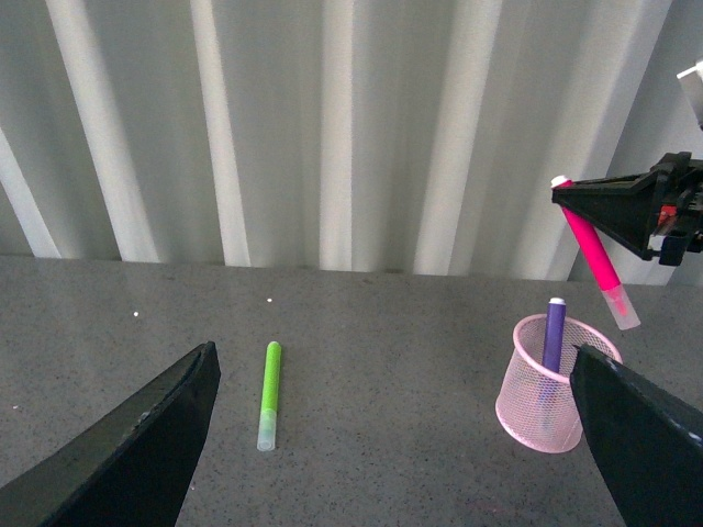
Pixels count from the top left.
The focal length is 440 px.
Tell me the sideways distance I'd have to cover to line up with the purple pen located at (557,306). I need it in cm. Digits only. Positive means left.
-18.2
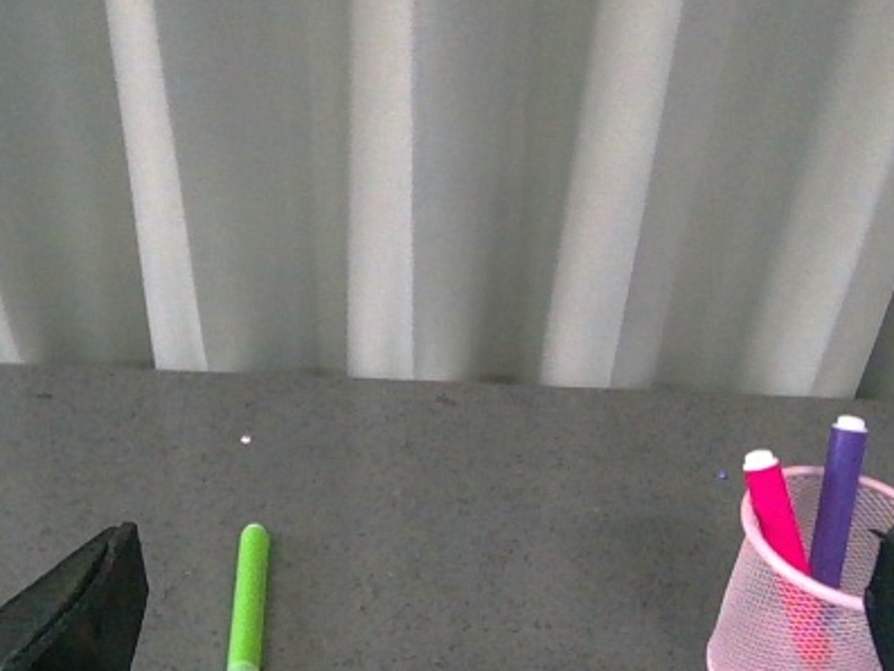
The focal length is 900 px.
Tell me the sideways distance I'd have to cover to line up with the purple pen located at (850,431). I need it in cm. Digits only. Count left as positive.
-18.3
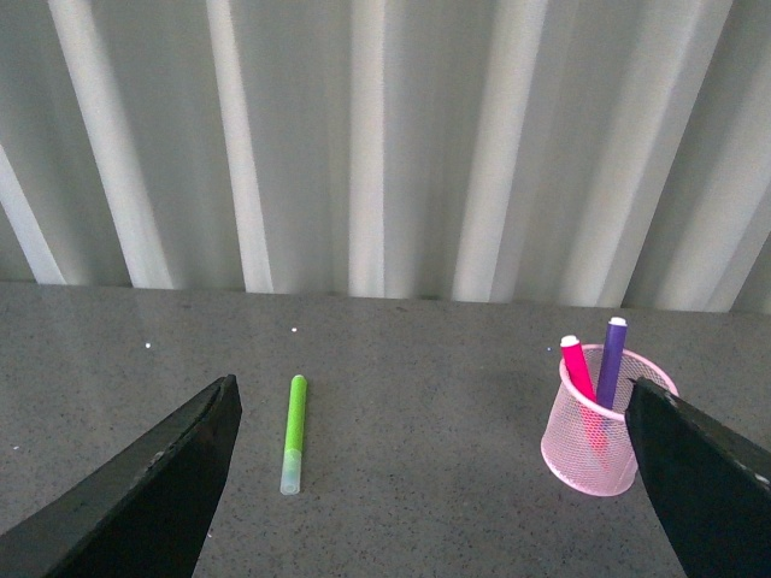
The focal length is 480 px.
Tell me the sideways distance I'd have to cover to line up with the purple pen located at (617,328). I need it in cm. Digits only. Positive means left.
-18.3
